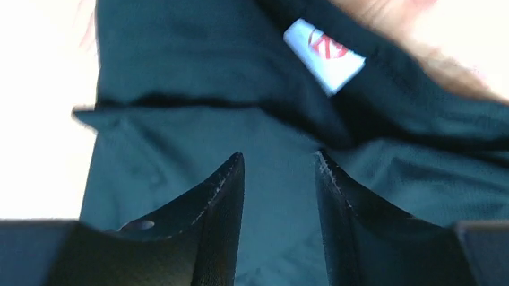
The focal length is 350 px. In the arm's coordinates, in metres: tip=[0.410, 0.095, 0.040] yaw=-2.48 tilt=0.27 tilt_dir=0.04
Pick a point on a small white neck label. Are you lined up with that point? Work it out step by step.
Small white neck label: at (324, 56)
Where the gripper would land: (287, 139)
Gap right in the picture ≈ 0.013 m
Gap up in the picture ≈ 0.043 m
Picture right, in the arm's axes = (cos(yaw), sin(yaw)) = (cos(-2.48), sin(-2.48)) = (-0.789, -0.614)
Picture up, in the arm's axes = (-sin(yaw), cos(yaw)) = (0.614, -0.789)
Move = gap right × picture right + gap up × picture up = 0.013 × (-0.789, -0.614) + 0.043 × (0.614, -0.789) = (0.016, -0.042) m
Target = tip + move = (0.410, 0.095) + (0.016, -0.042) = (0.426, 0.053) m
Distance to move = √(0.016² + (-0.042)²) = 0.045 m
Lined up (within 0.02 m)? 0.045 ≥ 0.02, so no
